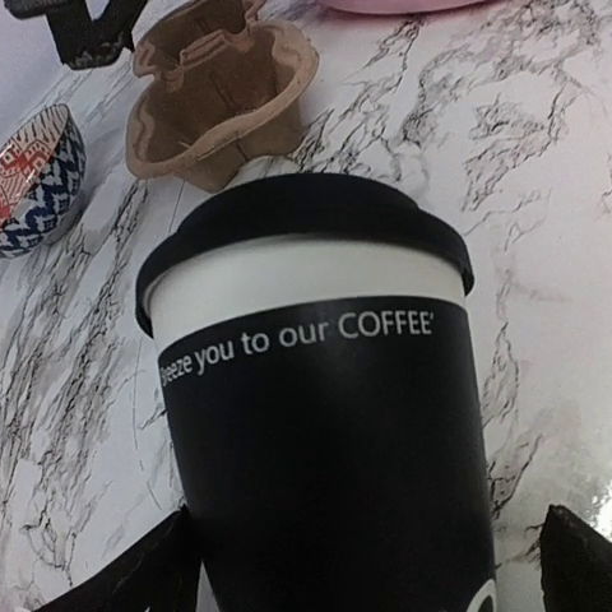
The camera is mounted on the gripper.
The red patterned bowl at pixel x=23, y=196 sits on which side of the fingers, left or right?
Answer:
left
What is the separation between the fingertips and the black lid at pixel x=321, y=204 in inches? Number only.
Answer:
3.0
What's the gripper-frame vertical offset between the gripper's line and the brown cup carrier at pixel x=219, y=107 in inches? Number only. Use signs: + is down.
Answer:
-4.1
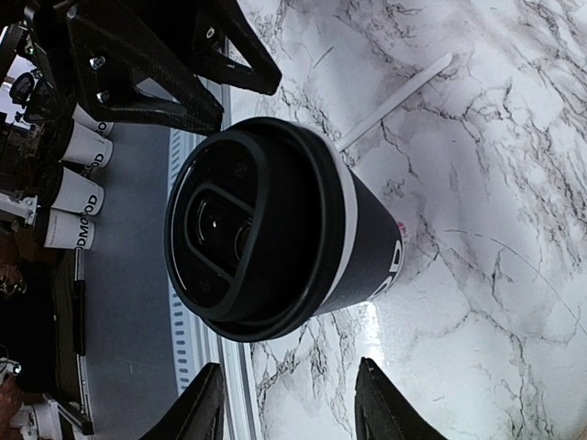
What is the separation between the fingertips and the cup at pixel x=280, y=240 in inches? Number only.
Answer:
1.8
